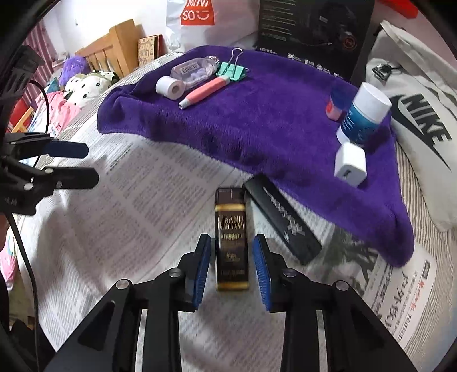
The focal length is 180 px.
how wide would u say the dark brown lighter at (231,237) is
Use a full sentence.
From the image, the width of the dark brown lighter at (231,237) is estimated at 21 mm.
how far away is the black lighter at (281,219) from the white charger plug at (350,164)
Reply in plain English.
Straight-line distance, the white charger plug to the black lighter at (281,219): 76 mm.
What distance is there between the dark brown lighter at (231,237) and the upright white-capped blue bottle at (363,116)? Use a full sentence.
Measured in 3D, the distance from the dark brown lighter at (231,237) to the upright white-capped blue bottle is 162 mm.
